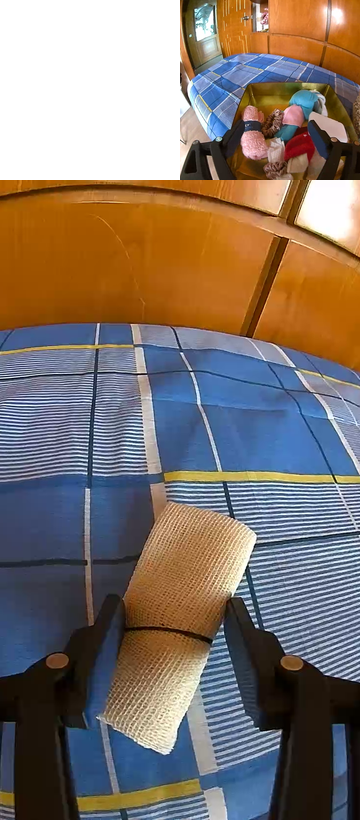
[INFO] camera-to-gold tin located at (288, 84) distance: 28.2 cm.
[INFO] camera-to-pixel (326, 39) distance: 37.7 cm.
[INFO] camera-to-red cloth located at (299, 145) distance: 12.6 cm.
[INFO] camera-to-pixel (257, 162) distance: 14.7 cm.
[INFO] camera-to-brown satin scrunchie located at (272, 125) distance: 20.3 cm.
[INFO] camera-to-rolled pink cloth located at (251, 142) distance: 14.6 cm.
